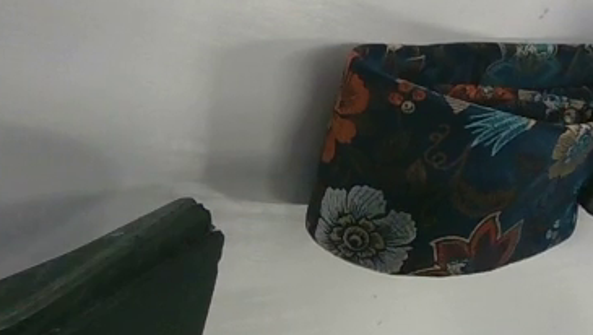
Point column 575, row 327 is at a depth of 32.4 cm.
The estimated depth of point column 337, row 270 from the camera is 21.4 cm.
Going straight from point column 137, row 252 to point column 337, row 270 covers 10.2 cm.
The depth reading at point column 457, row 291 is 25.4 cm.
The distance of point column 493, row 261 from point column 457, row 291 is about 7.9 cm.
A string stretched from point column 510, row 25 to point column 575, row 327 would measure 17.0 cm.
